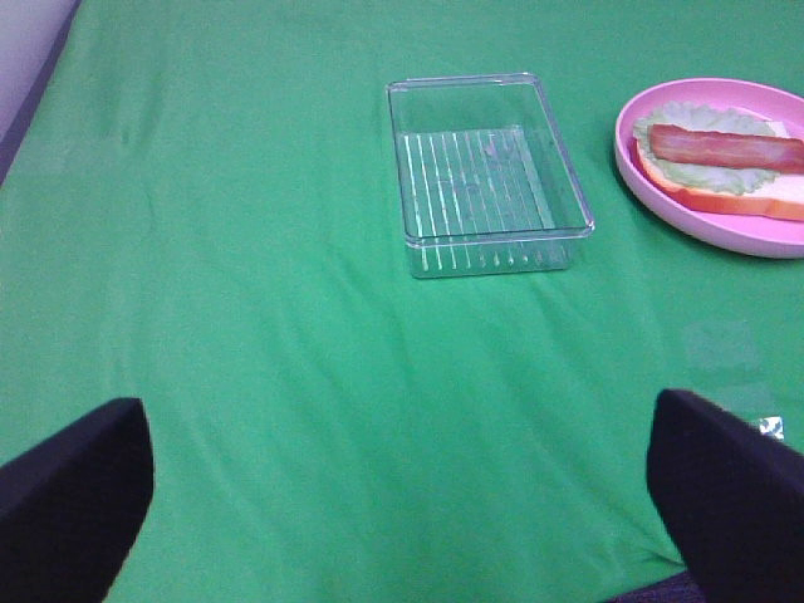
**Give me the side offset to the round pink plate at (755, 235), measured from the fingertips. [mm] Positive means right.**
261

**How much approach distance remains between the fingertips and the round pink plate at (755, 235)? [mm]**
326

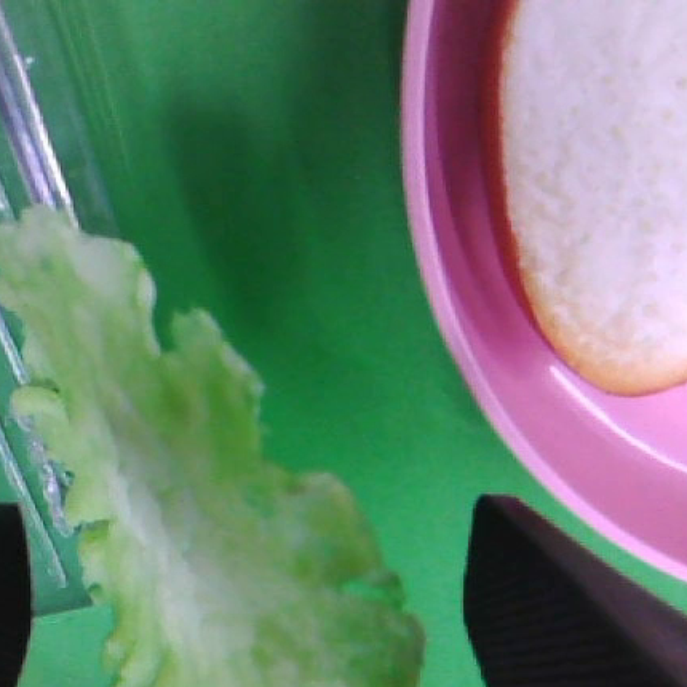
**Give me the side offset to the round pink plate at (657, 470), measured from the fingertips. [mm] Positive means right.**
86

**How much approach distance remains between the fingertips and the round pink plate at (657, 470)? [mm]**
42

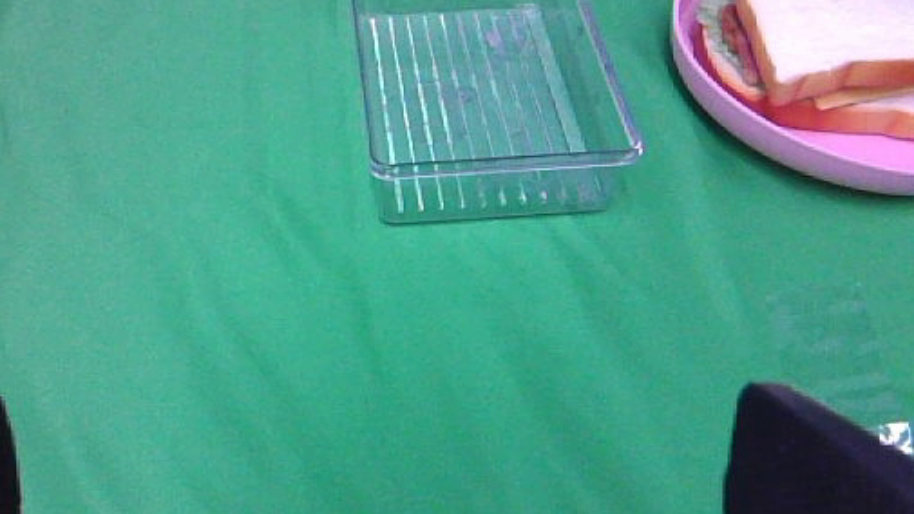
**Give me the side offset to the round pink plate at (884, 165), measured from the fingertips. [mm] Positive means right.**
262

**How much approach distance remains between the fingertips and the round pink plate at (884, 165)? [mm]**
327

